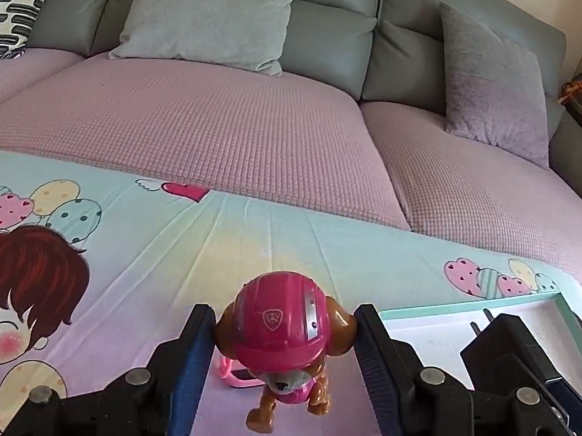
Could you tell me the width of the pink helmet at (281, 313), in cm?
Just about 2.9 centimetres.
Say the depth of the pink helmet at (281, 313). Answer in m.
I'd estimate 0.096 metres.
